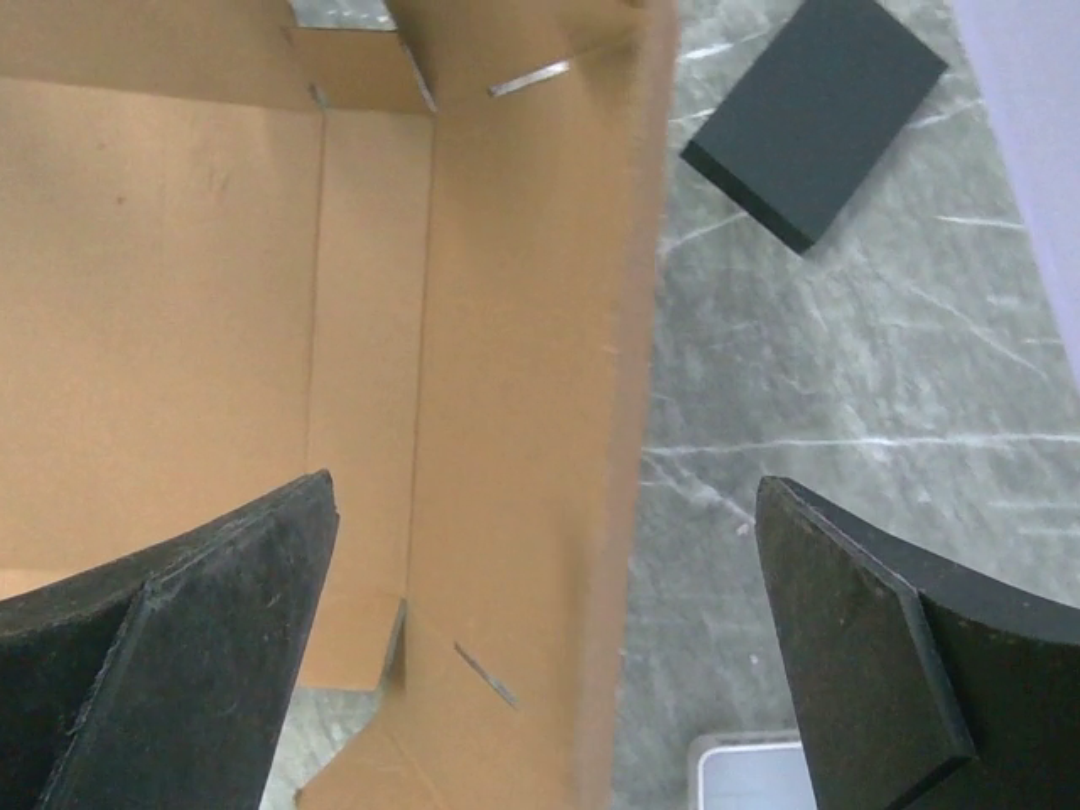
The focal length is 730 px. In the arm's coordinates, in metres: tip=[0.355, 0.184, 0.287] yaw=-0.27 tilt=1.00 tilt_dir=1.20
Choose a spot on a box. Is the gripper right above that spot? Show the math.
Box: pixel (210, 287)
Going straight down, the gripper lands at: (506, 492)
Offset right in the image ~ -0.150 m
Offset up in the image ~ 0.105 m
Image right, in the arm's axes = (cos(yaw), sin(yaw)) = (cos(-0.27), sin(-0.27)) = (0.964, -0.267)
Image up, in the arm's axes = (-sin(yaw), cos(yaw)) = (0.267, 0.964)
Move = offset right * image right + offset up * image up = -0.150 * (0.964, -0.267) + 0.105 * (0.267, 0.964) = (-0.117, 0.141) m
Target = tip + move = (0.355, 0.184) + (-0.117, 0.141) = (0.238, 0.325) m
Length of the move = sqrt((-0.117)**2 + 0.141**2) = 0.183 m
Lined up (within 0.02 m)? 0.183 >= 0.02, so no
